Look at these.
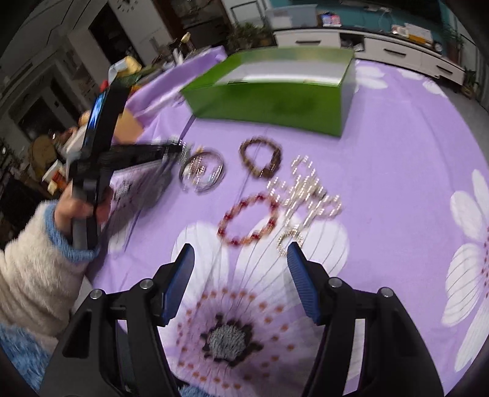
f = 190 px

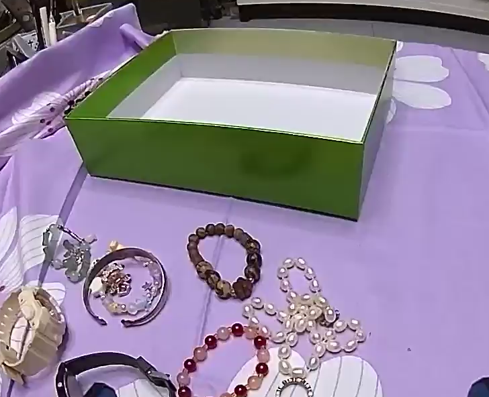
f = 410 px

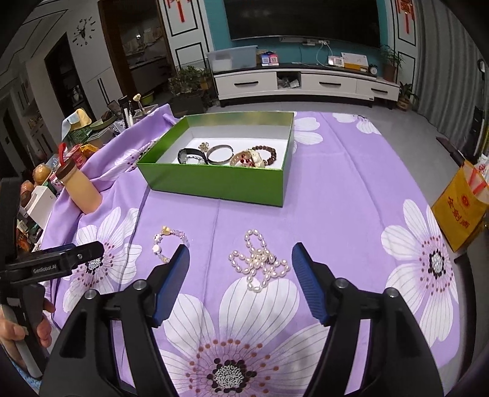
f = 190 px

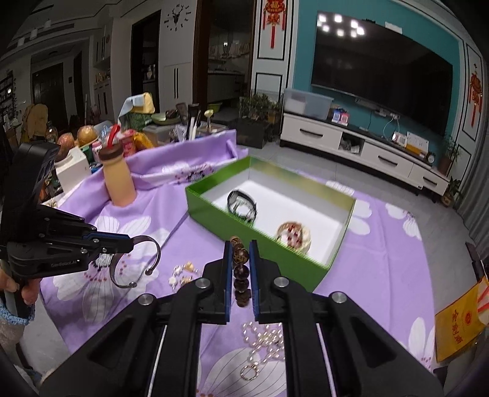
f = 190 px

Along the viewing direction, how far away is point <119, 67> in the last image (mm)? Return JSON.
{"estimate_mm": 2341}
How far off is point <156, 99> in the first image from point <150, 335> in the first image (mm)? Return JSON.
{"estimate_mm": 505}
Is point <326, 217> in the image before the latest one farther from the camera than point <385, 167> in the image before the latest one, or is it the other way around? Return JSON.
{"estimate": "point <385, 167> in the image before the latest one"}
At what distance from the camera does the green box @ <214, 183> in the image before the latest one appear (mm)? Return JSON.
{"estimate_mm": 292}
